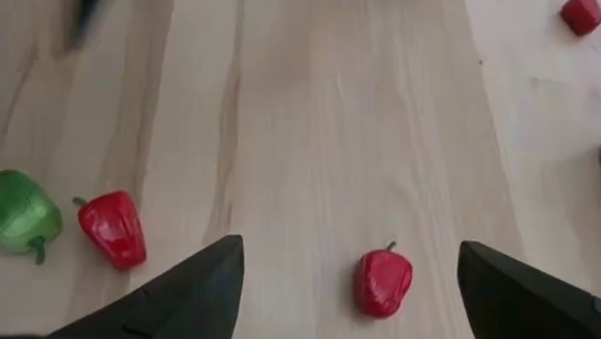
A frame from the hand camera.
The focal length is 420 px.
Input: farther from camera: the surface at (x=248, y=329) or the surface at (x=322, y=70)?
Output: surface at (x=322, y=70)
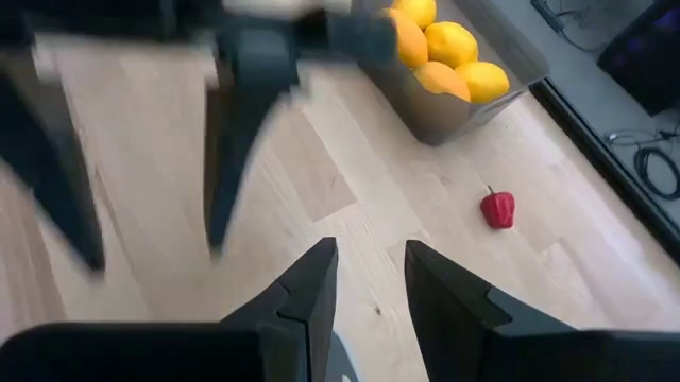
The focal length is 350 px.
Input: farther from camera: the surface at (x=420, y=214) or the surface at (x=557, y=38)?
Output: surface at (x=557, y=38)
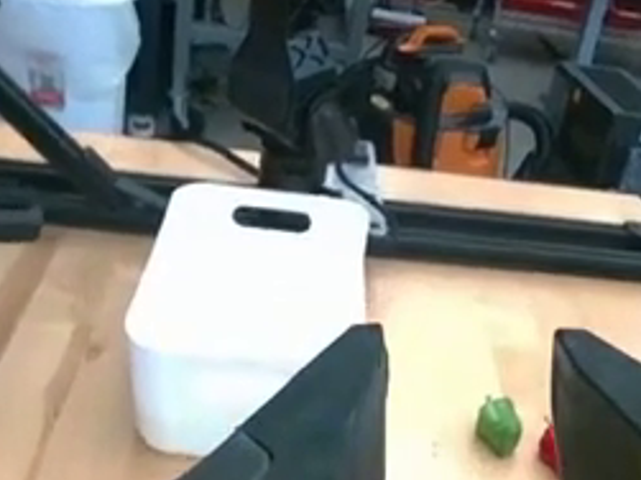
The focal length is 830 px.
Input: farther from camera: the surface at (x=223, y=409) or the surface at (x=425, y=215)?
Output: surface at (x=425, y=215)
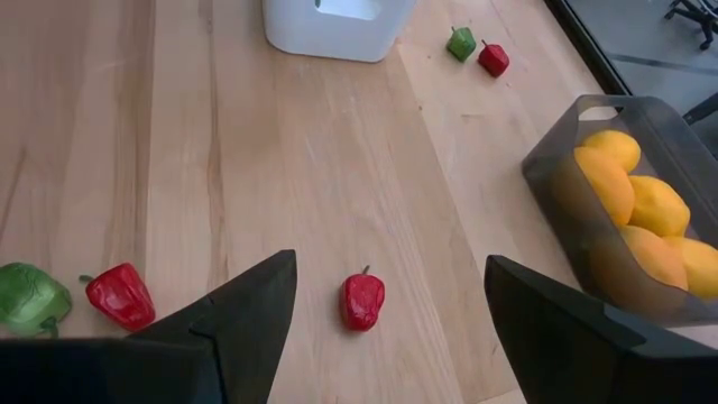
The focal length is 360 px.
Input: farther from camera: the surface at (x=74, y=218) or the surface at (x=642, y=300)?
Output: surface at (x=642, y=300)
